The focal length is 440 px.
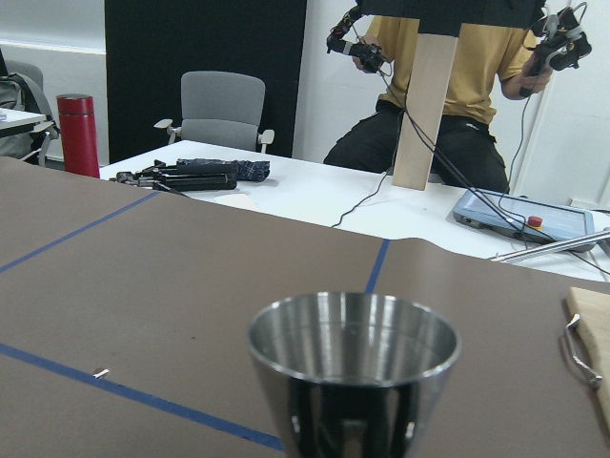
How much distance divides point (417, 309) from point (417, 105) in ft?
3.281

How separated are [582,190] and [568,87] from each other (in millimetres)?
543

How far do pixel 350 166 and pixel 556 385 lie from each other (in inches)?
42.66

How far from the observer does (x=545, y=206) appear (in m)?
1.101

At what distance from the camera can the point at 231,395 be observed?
0.369m

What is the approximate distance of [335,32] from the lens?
4.236 feet

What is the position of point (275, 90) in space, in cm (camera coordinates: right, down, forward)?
(-16.0, -76.3, 239.5)

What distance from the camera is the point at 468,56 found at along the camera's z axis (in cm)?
148.1

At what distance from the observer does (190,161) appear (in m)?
1.113

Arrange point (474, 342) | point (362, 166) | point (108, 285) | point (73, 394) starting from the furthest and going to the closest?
point (362, 166), point (108, 285), point (474, 342), point (73, 394)

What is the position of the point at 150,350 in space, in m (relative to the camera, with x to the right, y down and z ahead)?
(-0.143, 0.110, 0.409)

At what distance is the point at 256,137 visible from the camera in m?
2.351

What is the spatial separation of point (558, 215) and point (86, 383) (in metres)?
1.055

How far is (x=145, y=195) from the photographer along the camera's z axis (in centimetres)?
75.1

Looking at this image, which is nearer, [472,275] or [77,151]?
[472,275]

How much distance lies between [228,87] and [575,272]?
193.4cm

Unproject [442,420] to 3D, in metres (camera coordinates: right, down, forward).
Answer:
(0.113, 0.155, 0.364)

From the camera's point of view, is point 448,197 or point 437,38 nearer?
point 437,38

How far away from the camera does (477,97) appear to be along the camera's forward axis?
60.43 inches

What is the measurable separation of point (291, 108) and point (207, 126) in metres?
0.462

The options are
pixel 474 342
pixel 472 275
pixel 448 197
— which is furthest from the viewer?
pixel 448 197

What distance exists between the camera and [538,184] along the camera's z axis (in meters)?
2.372

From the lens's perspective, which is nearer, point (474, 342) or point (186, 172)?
point (474, 342)
